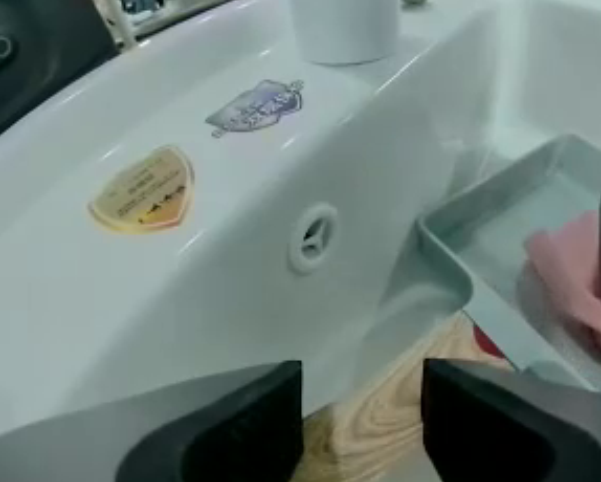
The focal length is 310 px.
which is deeper the spot at pixel 214,382 or the spot at pixel 434,11 The spot at pixel 434,11
Estimate the distance between the camera and the spot at pixel 176,170. 0.11 m
So how far away from us is the spot at pixel 223,409 in this picture? 0.07 m
Estimate depth: the spot at pixel 394,84. 0.12 m
